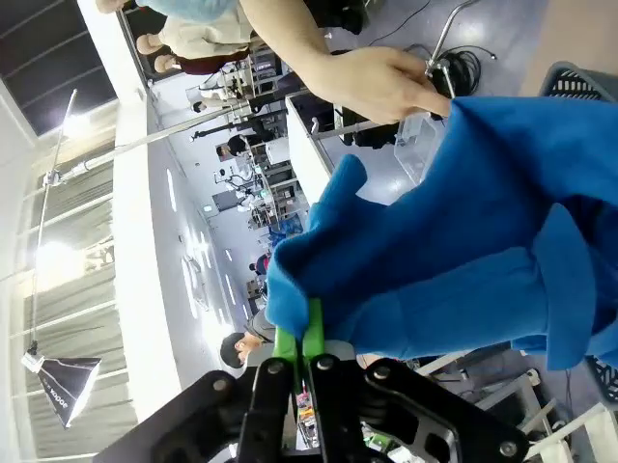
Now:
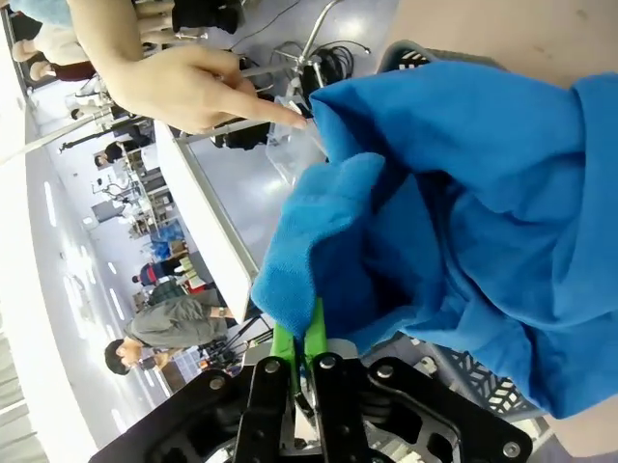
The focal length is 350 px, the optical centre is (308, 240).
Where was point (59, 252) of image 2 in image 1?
[178, 235]
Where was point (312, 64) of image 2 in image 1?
[441, 67]
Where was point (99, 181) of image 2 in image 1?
[222, 172]
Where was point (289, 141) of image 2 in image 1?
[415, 142]
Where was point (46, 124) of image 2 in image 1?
[168, 115]
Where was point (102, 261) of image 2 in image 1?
[220, 248]
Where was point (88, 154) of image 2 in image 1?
[210, 146]
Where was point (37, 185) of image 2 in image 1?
[158, 172]
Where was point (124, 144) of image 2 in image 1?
[247, 137]
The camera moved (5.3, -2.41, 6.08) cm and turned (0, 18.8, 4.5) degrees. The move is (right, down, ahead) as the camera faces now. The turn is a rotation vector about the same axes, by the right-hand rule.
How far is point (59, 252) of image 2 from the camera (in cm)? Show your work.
Same point in image 1: (178, 235)
Lens distortion: too large to triangulate
Depth ~ 460.5 cm
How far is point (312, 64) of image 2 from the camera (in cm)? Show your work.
Same point in image 1: (441, 67)
Lens distortion: too large to triangulate
Depth ~ 156.1 cm
